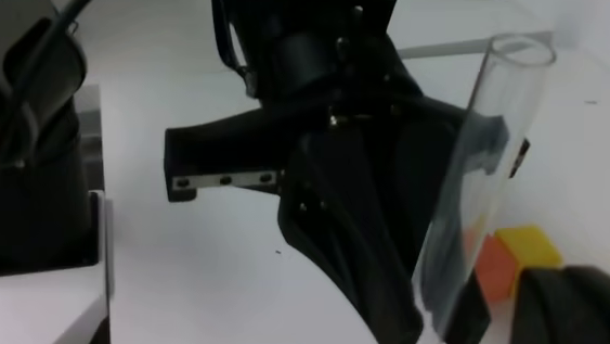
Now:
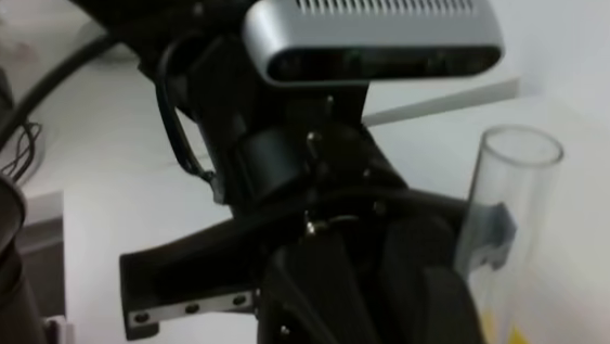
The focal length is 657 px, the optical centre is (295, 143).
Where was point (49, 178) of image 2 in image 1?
hidden
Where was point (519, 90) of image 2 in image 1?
[550, 43]
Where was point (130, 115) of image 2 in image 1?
[164, 25]
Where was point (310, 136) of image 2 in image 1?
moved
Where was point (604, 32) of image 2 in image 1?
out of view
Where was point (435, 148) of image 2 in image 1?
[466, 84]
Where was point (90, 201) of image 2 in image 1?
[125, 96]
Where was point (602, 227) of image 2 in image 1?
out of view
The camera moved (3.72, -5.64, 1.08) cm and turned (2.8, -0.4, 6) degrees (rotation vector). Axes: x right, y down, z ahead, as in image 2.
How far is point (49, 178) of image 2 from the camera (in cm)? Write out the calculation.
Same point in image 1: hidden, so can't triangulate
Depth ≈ 73.7 cm
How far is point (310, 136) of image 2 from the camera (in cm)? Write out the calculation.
Same point in image 1: it moved, so can't triangulate
Depth ≈ 22.8 cm
